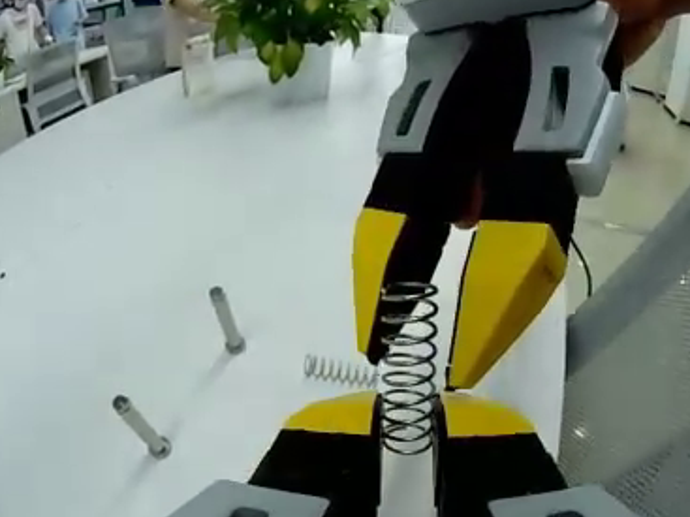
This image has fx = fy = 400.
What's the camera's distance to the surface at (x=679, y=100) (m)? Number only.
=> 3.218
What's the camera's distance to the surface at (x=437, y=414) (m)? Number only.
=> 0.101
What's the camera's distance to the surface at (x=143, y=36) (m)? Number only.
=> 2.064
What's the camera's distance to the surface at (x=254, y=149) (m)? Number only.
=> 0.606
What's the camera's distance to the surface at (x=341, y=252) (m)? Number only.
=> 0.393
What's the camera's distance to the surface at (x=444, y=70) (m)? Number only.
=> 0.133
